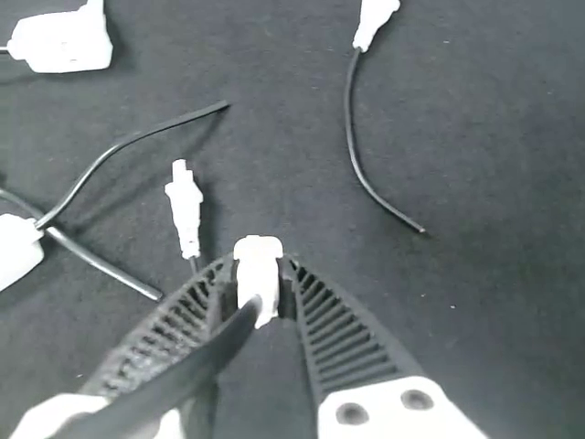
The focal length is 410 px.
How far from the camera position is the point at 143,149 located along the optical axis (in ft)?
0.810

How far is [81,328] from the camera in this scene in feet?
0.717

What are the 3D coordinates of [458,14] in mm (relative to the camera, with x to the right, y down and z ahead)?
(102, -118, 248)

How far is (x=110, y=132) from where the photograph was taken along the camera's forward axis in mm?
253

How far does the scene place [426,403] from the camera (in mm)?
78

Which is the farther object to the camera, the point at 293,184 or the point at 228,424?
the point at 293,184

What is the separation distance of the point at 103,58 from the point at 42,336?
0.167m

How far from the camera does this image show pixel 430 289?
0.663 ft

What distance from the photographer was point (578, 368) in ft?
0.604

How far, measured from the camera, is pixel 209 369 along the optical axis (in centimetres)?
8.3

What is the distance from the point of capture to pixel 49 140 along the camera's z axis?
0.843 feet

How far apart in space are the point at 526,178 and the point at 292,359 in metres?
0.149

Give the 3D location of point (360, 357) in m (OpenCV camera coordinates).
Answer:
(0.016, 0.031, 0.090)

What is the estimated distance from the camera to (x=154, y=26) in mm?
274

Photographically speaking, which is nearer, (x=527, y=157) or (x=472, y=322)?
(x=472, y=322)

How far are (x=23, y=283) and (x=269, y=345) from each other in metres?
0.142

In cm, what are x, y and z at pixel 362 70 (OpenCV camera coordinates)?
(4.4, -8.3, 24.5)

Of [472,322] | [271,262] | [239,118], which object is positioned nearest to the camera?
[271,262]

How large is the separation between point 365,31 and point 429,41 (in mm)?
38

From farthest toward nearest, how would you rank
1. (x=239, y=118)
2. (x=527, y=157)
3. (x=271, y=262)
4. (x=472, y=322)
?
(x=239, y=118) → (x=527, y=157) → (x=472, y=322) → (x=271, y=262)

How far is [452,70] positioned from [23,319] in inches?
10.76

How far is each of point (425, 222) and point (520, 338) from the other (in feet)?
0.221
